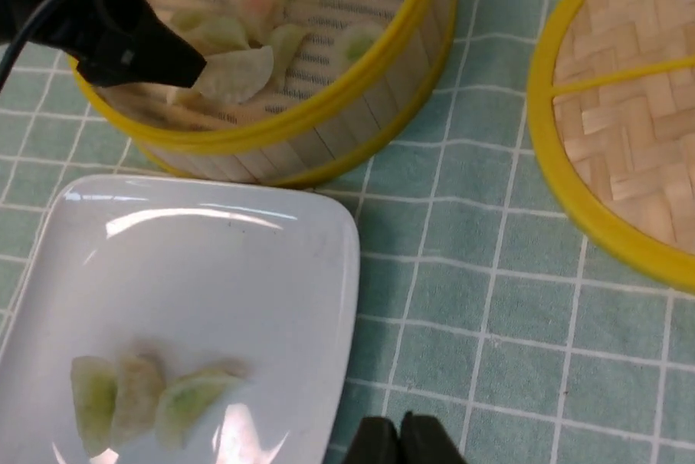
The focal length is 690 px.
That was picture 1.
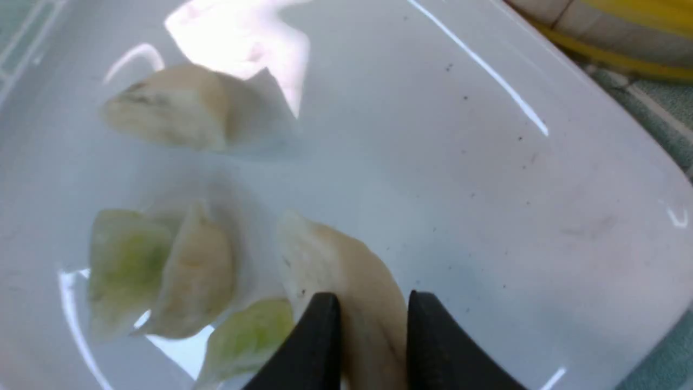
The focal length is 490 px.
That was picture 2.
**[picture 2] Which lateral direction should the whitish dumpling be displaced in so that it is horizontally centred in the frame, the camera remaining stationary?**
Right

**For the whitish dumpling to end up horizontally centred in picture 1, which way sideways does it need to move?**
Right

